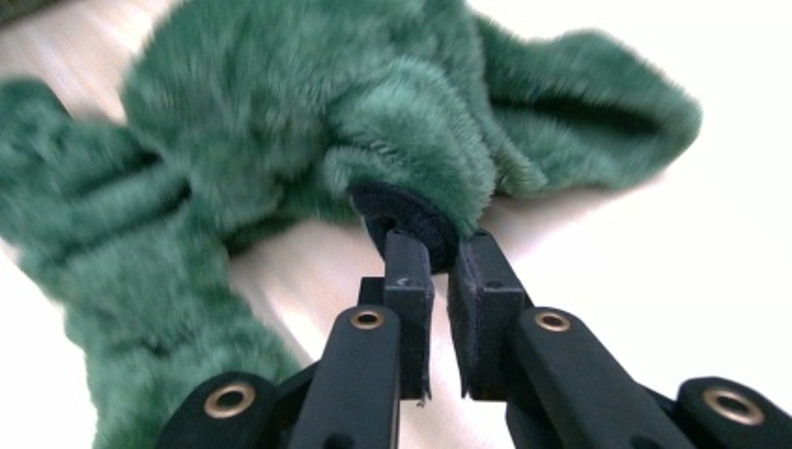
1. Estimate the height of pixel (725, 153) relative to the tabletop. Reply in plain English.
Its height is 0.0 inches.
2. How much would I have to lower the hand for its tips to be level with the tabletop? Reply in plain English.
I'd estimate 1.7 inches.
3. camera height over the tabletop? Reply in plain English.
The camera is at 5.6 inches.
